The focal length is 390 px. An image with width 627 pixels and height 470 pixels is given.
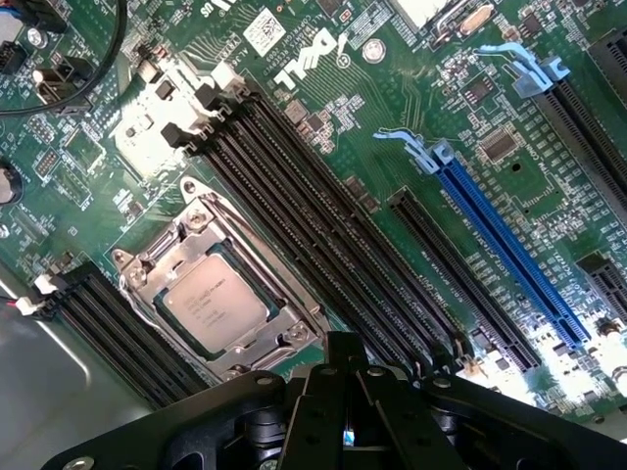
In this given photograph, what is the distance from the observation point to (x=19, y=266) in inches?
8.22

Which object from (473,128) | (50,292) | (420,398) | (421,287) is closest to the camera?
(420,398)

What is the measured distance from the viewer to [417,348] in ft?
0.565

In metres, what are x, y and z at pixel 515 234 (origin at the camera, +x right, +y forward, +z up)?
(0.079, 0.150, 0.002)

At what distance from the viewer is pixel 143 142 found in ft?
0.556

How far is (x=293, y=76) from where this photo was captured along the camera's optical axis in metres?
0.148

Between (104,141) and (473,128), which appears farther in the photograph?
(104,141)

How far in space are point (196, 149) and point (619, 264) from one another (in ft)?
0.554

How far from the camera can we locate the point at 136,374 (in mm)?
210

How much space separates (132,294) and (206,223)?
2.33 inches

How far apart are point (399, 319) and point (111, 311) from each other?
5.76 inches

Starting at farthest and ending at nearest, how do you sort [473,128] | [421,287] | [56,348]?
[56,348] > [421,287] > [473,128]

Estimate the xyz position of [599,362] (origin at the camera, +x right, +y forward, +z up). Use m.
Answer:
(0.120, 0.159, -0.052)

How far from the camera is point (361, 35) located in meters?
0.138

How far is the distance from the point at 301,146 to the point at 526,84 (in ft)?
0.262

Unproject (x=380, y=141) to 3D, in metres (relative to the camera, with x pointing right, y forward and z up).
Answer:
(0.026, 0.149, 0.038)

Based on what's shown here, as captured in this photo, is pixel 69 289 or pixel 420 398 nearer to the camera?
pixel 420 398

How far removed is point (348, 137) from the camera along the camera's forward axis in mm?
151

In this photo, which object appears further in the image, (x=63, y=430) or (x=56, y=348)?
(x=56, y=348)

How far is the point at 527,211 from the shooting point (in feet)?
0.477

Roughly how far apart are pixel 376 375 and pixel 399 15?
0.120m

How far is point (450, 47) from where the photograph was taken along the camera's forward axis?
13.4 cm

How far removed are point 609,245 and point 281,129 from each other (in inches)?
5.22
